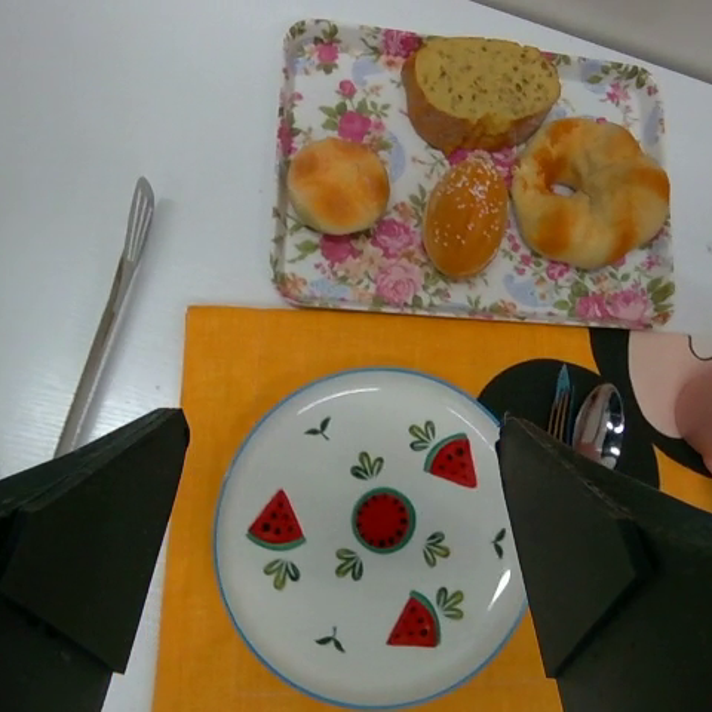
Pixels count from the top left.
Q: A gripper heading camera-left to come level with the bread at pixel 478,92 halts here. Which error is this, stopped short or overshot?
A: overshot
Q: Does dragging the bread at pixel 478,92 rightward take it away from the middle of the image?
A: yes
